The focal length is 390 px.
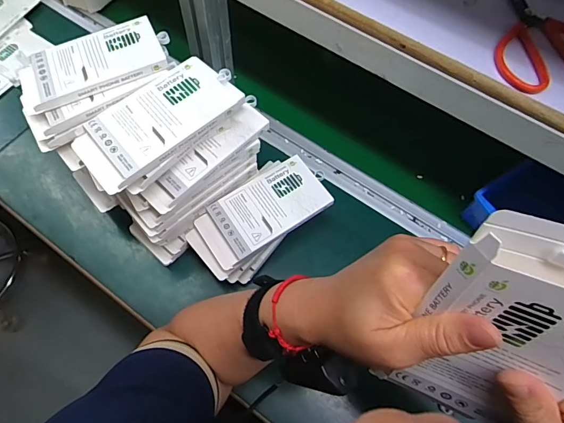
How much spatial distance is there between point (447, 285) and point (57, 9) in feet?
2.503

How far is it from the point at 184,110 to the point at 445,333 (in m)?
0.299

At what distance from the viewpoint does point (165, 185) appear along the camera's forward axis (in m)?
0.397

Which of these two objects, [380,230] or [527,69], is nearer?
[527,69]

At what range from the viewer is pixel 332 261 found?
0.520 metres

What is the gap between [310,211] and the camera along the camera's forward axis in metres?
0.467

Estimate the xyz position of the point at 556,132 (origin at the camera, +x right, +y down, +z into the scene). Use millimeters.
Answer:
(237, -69, 353)

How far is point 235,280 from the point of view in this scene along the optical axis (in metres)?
0.471

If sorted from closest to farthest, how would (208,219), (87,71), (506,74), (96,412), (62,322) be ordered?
(96,412) < (506,74) < (87,71) < (208,219) < (62,322)

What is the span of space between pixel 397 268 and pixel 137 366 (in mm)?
249

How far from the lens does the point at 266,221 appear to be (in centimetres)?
45.8

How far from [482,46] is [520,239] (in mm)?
278

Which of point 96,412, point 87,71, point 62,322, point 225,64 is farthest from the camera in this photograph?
point 62,322

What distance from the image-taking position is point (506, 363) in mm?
216

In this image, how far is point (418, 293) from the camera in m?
0.216

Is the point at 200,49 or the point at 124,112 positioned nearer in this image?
the point at 124,112

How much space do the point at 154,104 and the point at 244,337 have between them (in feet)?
0.780

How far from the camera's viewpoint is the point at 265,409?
43.9 cm

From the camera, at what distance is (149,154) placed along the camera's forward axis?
364 millimetres

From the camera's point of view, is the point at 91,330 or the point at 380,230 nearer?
the point at 380,230

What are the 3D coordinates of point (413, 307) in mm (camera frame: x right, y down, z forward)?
(71, 52, 218)

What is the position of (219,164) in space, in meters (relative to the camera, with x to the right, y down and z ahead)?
(-0.066, -0.049, 0.414)

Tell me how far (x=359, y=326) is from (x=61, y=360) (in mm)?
1123
